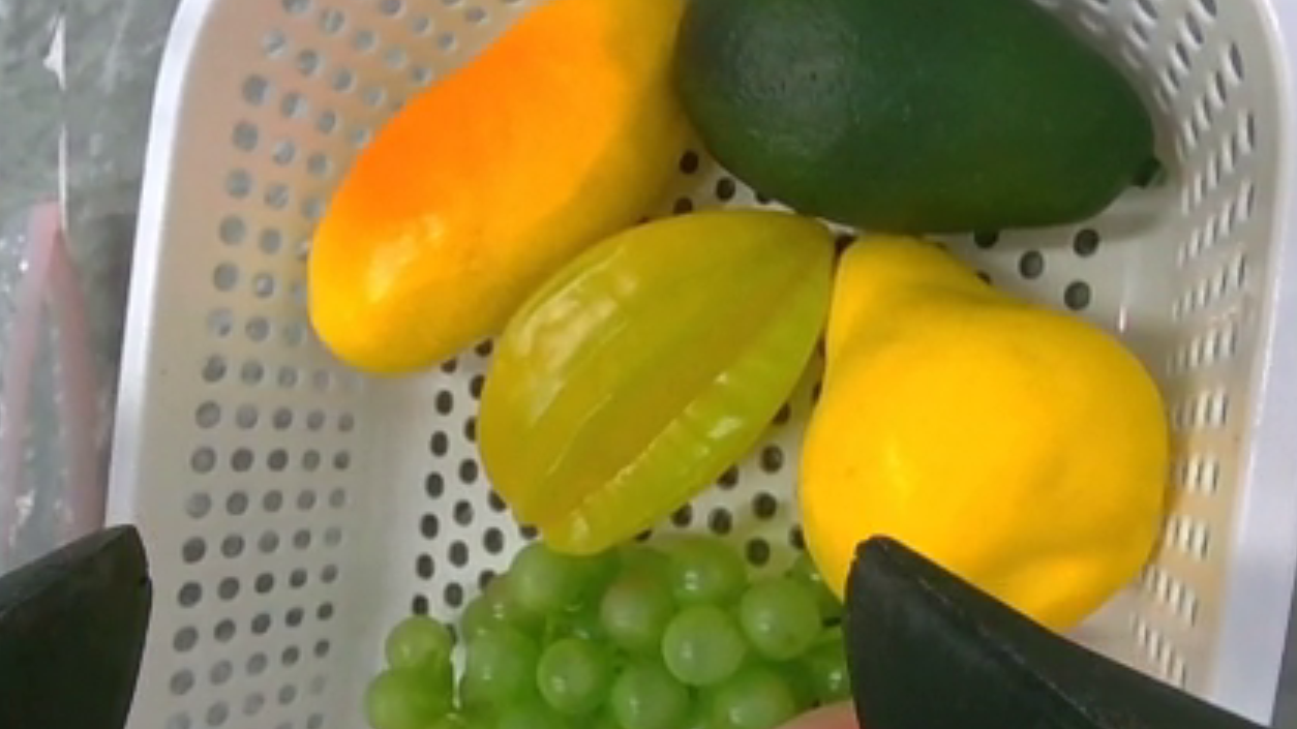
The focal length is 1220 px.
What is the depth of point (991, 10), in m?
0.232
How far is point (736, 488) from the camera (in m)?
0.308
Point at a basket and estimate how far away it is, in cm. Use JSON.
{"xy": [308, 500], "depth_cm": 33.9}
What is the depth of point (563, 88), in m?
0.274
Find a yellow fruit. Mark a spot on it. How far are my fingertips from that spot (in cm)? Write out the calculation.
Where the fingertips would meet: at (486, 560), depth ≈ 14.9 cm
Yellow fruit: at (985, 429), depth ≈ 21.7 cm
Ahead = object depth - fingertip depth = 21.7 - 14.9 = 6.8 cm
Right of the fingertips ≈ 8.6 cm
Down from the fingertips ≈ -1.5 cm
Straight-line distance = √(ahead² + right² + down²) = √(6.8² + 8.6² + (-1.5)²) = 11.1 cm
